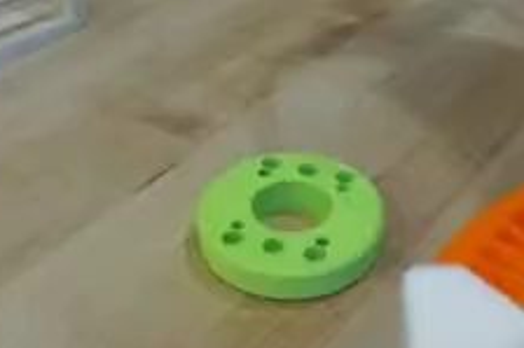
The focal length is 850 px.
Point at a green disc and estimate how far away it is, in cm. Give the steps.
Location: (291, 220)
Endpoints: (197, 226), (384, 226)
Size in pixels = 384 - 197 = 187 px
Actual size ≈ 8.5 cm
Depth = focal length · actual size / size in pixels = 850 · 8.5 / 187 = 38.6 cm
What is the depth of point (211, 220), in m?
0.390
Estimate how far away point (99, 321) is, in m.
0.365
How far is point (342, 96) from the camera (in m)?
0.512
